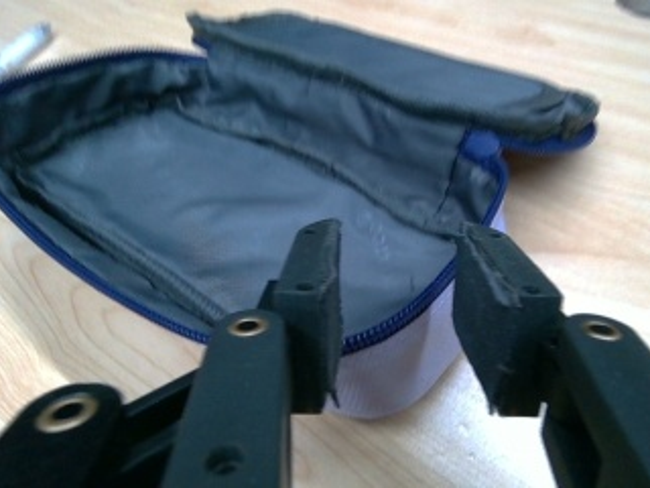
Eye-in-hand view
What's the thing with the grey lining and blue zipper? An open zippered pouch
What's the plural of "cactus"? Cacti or cactuses
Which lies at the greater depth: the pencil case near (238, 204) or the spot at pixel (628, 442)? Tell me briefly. The more distant is the pencil case near (238, 204).
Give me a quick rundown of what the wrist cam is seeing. An open, empty-looking zippered pouch with a dark grey lining sits on a light wood-grain surface. Two black gripper fingers reach in from the bottom, with one in front of the pouch's near edge. Part of a pale object shows at the upper left.
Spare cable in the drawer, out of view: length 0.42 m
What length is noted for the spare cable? 0.42 m
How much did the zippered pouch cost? Can't tell the price from a photo.
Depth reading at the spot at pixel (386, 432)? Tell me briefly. Its depth is about 139 mm.
